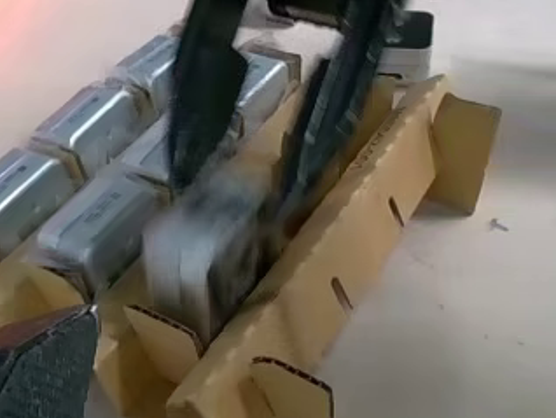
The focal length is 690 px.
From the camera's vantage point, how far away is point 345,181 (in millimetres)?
249

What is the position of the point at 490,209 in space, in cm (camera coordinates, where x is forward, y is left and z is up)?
(29.1, -8.9, 0.0)

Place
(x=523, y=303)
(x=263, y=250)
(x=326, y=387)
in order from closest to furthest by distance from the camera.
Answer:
(x=326, y=387) → (x=263, y=250) → (x=523, y=303)

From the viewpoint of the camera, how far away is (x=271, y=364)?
0.182 m

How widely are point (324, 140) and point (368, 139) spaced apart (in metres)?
0.098

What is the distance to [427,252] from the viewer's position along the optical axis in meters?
0.275

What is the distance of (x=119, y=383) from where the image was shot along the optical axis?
0.204 meters

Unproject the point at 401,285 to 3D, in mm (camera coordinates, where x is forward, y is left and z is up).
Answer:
(262, -47, -30)

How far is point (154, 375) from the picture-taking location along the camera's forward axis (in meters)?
0.214

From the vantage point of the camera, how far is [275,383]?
0.615 ft

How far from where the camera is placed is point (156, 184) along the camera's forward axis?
0.784 feet

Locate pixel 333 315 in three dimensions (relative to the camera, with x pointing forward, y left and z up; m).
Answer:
(0.222, -0.018, -0.035)

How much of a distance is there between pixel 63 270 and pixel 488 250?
0.162m

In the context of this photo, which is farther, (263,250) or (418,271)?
(418,271)

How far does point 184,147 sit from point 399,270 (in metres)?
0.102

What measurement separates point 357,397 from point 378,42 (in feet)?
0.367

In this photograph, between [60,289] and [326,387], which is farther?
[60,289]

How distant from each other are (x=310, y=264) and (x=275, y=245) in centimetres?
1.3

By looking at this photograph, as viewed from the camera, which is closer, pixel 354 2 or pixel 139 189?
pixel 354 2

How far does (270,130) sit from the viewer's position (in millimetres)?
274

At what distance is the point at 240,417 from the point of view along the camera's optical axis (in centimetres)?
18.8

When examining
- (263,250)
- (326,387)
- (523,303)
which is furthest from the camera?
(523,303)

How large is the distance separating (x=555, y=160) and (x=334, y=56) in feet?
0.516
